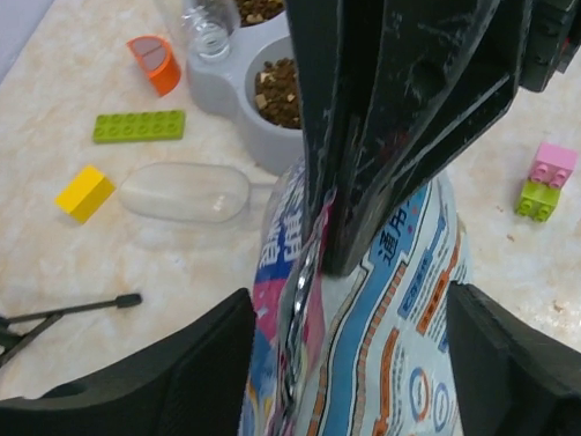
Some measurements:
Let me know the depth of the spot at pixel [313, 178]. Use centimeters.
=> 13.7 centimeters.
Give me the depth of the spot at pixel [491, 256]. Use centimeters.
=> 43.5 centimeters.
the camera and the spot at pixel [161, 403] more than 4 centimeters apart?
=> Yes.
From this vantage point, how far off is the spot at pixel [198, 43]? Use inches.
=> 20.0 inches.
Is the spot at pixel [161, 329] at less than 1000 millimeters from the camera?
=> Yes.
